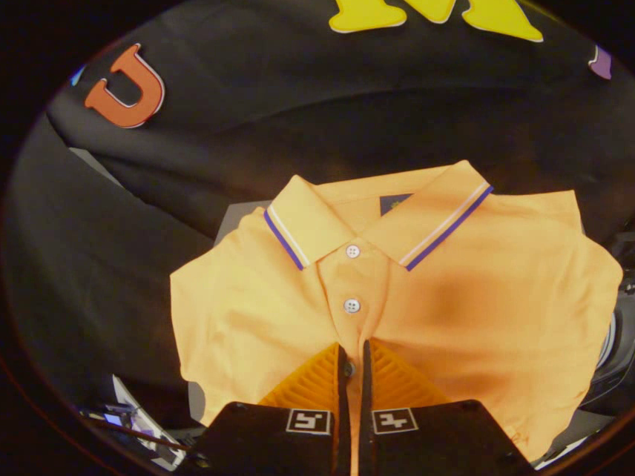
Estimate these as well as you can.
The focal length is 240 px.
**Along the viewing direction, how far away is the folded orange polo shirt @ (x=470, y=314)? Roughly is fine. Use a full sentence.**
The camera is separated from the folded orange polo shirt @ (x=470, y=314) by 11 cm.

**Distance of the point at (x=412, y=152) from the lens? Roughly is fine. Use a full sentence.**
Looking through the camera, the point at (x=412, y=152) is about 53 cm away.

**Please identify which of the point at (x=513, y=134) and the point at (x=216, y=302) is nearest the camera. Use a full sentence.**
Of the point at (x=216, y=302) and the point at (x=513, y=134), the one nearer the lens is the point at (x=216, y=302).

